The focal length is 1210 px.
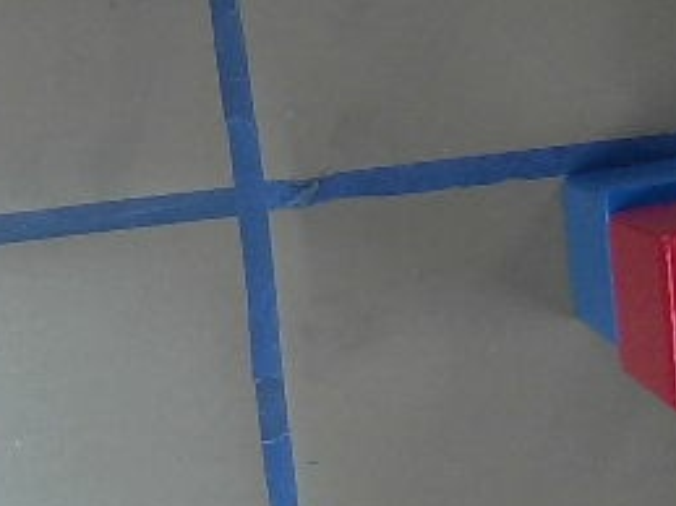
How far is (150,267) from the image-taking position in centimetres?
41.1

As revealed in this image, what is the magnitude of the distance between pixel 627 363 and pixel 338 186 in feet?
0.366

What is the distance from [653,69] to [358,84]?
0.096 metres

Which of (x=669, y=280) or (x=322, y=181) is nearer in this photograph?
(x=669, y=280)

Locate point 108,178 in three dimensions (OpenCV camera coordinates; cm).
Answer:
(-7.7, -2.5, 40.6)

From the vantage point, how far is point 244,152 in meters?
0.408

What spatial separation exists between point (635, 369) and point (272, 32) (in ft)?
0.515

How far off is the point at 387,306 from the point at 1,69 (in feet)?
0.497

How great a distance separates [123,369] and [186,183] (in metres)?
0.068

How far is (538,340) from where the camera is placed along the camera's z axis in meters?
0.424

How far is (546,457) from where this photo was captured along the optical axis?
0.430m

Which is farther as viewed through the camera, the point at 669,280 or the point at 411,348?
the point at 411,348

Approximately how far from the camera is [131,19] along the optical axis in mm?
400

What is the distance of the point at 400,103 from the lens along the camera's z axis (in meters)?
0.410

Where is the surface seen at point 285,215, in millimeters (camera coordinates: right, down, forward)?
(-18, -13, 412)

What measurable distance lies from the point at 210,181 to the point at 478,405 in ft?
0.397

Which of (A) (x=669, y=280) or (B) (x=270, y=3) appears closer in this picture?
(A) (x=669, y=280)

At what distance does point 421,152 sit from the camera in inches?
16.25

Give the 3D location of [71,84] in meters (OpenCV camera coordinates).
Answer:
(-0.088, -0.056, 0.402)

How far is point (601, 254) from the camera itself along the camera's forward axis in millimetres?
379

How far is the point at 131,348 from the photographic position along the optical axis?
414 mm
